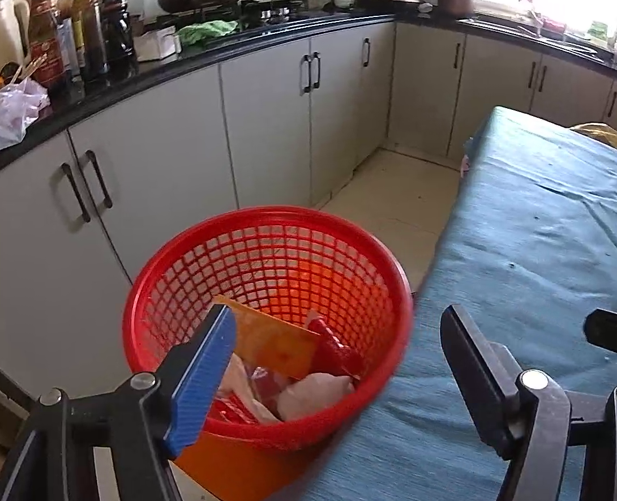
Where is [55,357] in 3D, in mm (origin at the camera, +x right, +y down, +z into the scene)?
(-562, 249, 595)

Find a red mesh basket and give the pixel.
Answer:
[262, 272]

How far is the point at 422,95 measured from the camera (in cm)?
155.4

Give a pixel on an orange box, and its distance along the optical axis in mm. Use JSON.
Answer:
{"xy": [240, 475], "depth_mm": 289}

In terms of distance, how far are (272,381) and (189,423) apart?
24.5 cm

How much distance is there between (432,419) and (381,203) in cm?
139.1

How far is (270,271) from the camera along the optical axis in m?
0.350

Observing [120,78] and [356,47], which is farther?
[356,47]

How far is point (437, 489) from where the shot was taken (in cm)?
14.1

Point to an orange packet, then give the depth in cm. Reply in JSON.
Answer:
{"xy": [269, 340], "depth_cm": 29.8}

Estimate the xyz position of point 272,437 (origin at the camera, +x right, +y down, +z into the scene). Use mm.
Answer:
(-21, 100, 165)

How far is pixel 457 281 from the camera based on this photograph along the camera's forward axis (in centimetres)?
24.5

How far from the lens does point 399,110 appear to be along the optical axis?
5.507 feet

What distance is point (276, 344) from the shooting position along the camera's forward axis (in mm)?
299

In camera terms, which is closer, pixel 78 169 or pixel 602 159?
pixel 602 159

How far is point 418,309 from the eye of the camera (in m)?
0.229

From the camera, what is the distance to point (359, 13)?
1.229m

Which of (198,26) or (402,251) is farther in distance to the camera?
(402,251)

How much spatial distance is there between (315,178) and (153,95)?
0.805 m

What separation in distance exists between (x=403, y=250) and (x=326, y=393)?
108.0 centimetres
